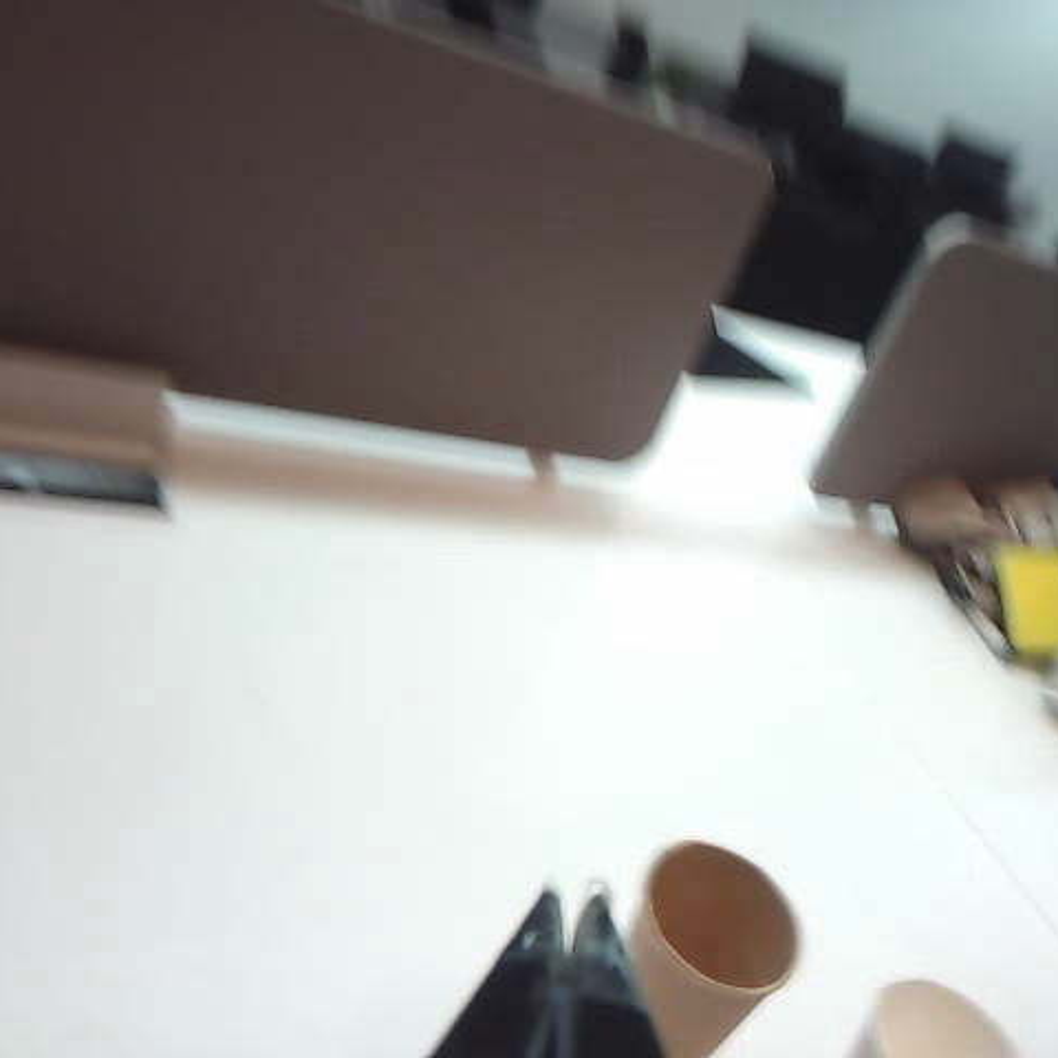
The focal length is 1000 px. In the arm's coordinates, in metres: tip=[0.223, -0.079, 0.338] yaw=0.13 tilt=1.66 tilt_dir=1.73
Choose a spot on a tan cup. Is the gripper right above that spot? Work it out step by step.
Tan cup: pixel (713, 942)
Spot straight below the gripper: below the picture
Gap right in the picture ≈ 0.114 m
Gap up in the picture ≈ 0.271 m
Picture right, in the arm's axes = (cos(yaw), sin(yaw)) = (cos(0.13), sin(0.13)) = (0.992, 0.130)
Picture up, in the arm's axes = (-sin(yaw), cos(yaw)) = (-0.130, 0.992)
Move = gap right * picture right + gap up * picture up = 0.114 * (0.992, 0.130) + 0.271 * (-0.130, 0.992) = (0.078, 0.284) m
New position = tip + move = (0.223, -0.079) + (0.078, 0.284) = (0.301, 0.205) m
Distance to move = sqrt(0.078^2 + 0.284^2) = 0.295 m
Lined up (within 0.02 m)? 0.295 >= 0.02, so no
